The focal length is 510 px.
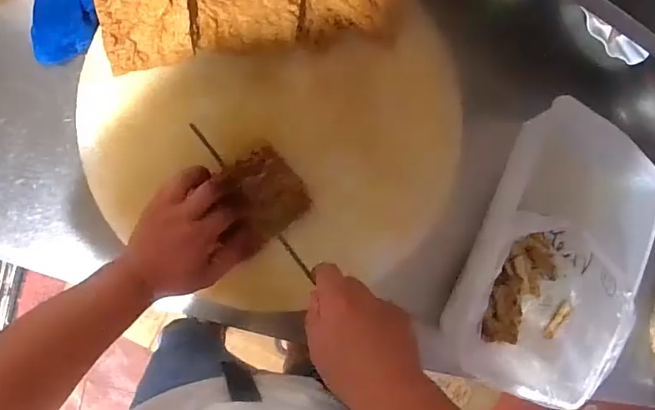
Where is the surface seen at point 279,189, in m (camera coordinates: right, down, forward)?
(-0.054, -0.017, 0.575)

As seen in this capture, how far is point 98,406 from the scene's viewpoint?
4.541 feet

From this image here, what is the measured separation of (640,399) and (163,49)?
110.1 centimetres

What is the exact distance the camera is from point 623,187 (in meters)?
0.691

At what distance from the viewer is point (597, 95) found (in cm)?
88.2

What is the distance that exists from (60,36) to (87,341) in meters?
0.383

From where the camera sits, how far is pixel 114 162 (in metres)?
0.540

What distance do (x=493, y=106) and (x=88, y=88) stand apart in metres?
0.594

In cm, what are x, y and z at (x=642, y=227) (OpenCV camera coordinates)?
(49.9, 2.9, 69.7)

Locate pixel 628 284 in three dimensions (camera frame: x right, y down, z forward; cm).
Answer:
(49.1, 12.0, 71.7)

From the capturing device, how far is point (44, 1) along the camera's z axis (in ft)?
1.826

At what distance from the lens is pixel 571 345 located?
0.735 meters

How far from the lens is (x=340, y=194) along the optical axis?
62.3cm

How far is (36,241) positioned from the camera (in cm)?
59.0

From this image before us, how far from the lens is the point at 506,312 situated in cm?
71.3
